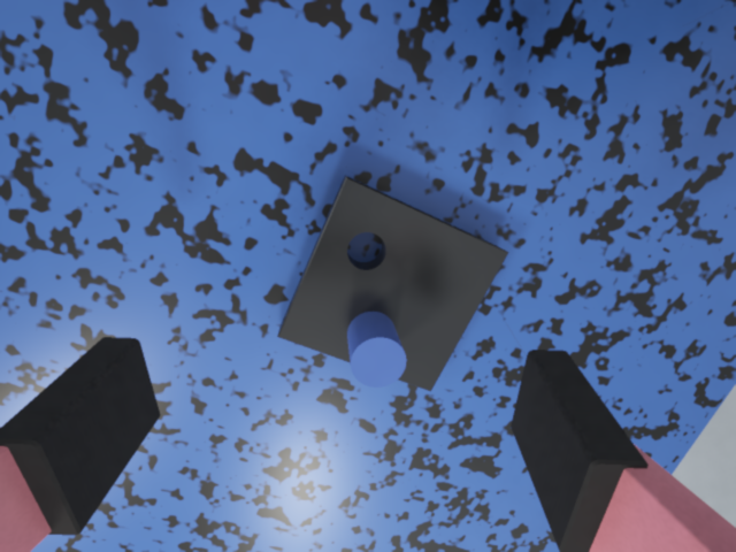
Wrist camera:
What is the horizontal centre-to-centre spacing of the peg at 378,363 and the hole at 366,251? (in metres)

0.031

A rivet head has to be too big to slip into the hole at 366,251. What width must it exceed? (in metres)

0.013

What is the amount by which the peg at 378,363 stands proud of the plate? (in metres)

0.021

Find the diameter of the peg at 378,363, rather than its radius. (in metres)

0.018

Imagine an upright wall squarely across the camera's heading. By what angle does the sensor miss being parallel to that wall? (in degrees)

72

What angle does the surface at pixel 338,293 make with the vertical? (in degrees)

90

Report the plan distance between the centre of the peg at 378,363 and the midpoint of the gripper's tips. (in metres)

0.016

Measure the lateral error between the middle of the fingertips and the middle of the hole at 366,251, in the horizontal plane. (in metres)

0.027

